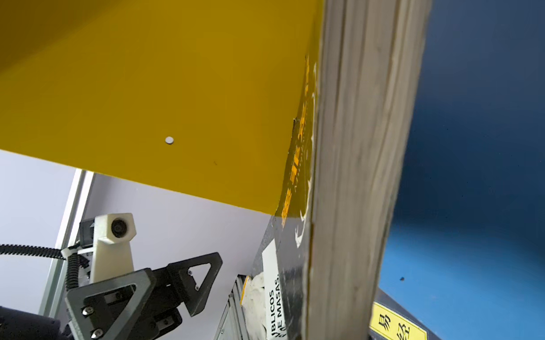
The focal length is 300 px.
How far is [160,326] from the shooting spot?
1.192ft

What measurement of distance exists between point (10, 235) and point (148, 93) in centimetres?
61.7

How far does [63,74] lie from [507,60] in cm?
27.5

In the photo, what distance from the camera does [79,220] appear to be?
26.89 inches

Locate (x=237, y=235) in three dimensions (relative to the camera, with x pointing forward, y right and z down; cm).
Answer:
(81.3, -8.2, 16.2)

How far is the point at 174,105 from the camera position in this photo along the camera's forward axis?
10.18 inches

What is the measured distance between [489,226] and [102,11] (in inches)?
10.80

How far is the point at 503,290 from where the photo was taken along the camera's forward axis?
0.11 metres

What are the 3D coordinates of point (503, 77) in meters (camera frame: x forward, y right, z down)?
(0.132, 0.115, -0.044)

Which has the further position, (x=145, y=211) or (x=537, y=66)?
(x=145, y=211)

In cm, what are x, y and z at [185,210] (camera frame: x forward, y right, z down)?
(76.2, -19.4, 9.2)

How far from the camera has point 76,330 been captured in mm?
297

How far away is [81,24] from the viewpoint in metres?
0.24

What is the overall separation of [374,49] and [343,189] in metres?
0.03

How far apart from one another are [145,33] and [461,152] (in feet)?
0.76

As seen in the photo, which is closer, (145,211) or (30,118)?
(30,118)

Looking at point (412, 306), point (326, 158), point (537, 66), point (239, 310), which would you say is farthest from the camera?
point (239, 310)

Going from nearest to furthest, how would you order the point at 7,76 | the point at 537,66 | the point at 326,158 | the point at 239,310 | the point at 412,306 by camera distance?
the point at 326,158 → the point at 537,66 → the point at 412,306 → the point at 7,76 → the point at 239,310

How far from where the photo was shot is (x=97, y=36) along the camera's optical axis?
24.0 cm

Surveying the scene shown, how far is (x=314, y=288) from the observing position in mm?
63

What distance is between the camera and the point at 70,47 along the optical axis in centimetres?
23.7

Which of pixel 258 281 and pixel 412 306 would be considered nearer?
pixel 412 306

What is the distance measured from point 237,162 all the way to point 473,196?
0.644 ft
